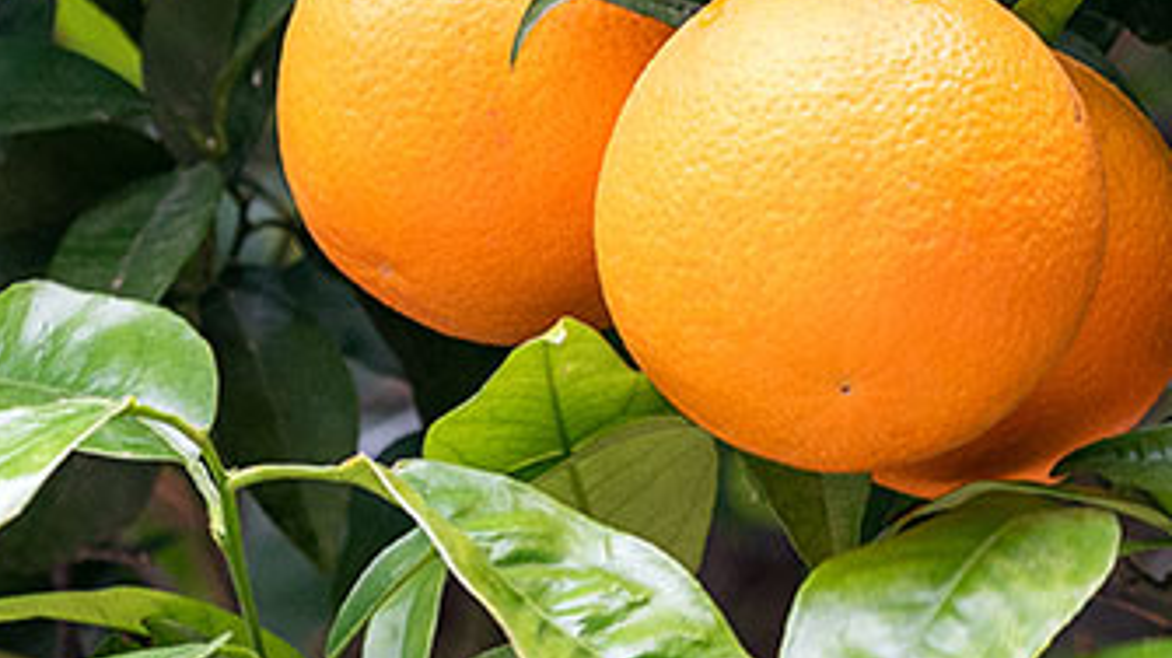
Work out how far the orange at <851, 215> is from the camera's viewpoint. [mm] A rough figure will do. Reply in plain English. The estimated depth of the orange at <851, 215> from the camera is 548 mm.
Estimate how far from the lens the dark green leaf at <627, 645> is. [mm] A rough figure will do. Reply in plain English. Relative to the camera, the dark green leaf at <627, 645> sits at a depth of 545 mm.
Estimate depth: point <648, 131>. [mm] A rough figure will do. Reply in plain English. In camera coordinates, point <648, 131> has a depth of 569 mm.
Estimate, in the real 3D scene, the distance from point <648, 131> to the orange at <851, 215>. [mm] A rough figure will do. Reply in plain English. distance from point <648, 131> to the orange at <851, 215> is roughly 37 mm
What's the range from the camera to point <823, 635> in mm? A rough figure will do. Reply in plain English. The camera sees point <823, 635> at a depth of 555 mm.
Less than 300 mm from the camera: is that where point <788, 351> is? No
What's the depth to point <757, 176> in mm? A rough figure will do. Reply in plain English. The camera is separated from point <757, 176> by 554 mm.
How much distance lies between the dark green leaf at <627, 645> and point <823, 635>, point to point in mm? A rough figure will do. Reply in plain English. Straight-line distance, the dark green leaf at <627, 645> to point <823, 635>: 32 mm.
